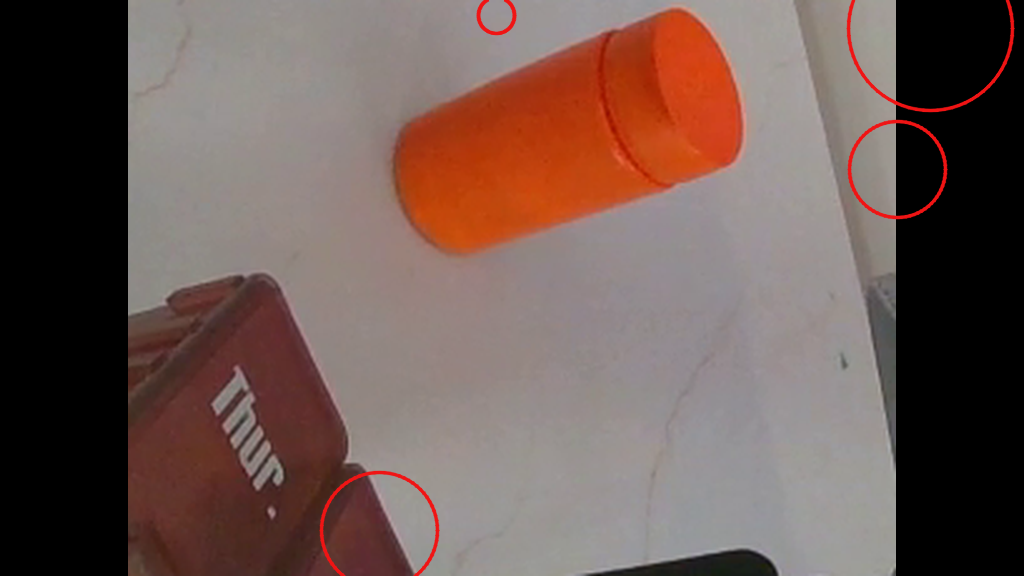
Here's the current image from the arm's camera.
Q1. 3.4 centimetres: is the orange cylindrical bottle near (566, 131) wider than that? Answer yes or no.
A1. yes

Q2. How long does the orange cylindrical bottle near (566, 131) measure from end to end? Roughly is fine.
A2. ~12 centimetres

